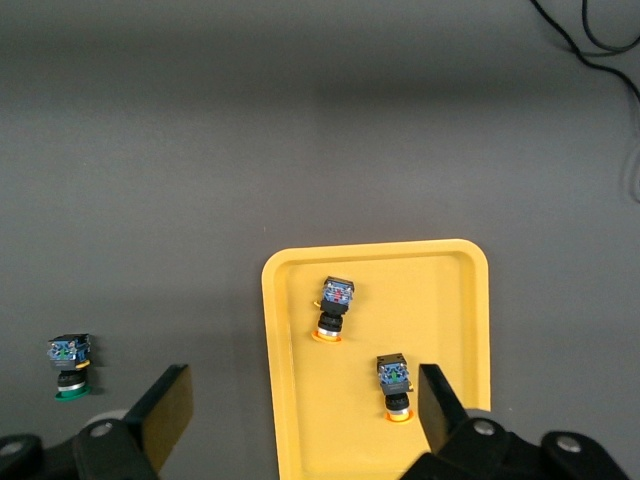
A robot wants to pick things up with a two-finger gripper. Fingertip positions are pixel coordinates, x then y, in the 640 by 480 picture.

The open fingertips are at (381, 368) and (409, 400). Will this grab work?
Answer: No

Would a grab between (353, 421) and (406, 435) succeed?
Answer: No

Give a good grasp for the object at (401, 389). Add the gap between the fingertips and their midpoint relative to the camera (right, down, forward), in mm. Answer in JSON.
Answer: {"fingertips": [[373, 388], [417, 380]], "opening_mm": 56, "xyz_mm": [92, 182, 491]}

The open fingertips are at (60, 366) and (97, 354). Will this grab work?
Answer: Yes

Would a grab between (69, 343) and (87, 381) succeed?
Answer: No

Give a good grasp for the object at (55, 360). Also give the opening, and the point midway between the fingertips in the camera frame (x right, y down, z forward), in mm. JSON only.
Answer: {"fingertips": [[51, 386], [104, 375]], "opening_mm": 75, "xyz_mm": [-324, 184, 507]}

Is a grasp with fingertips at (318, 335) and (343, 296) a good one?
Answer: No

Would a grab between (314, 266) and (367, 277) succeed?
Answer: No

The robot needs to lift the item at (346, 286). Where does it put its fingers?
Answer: [[311, 301], [353, 311]]

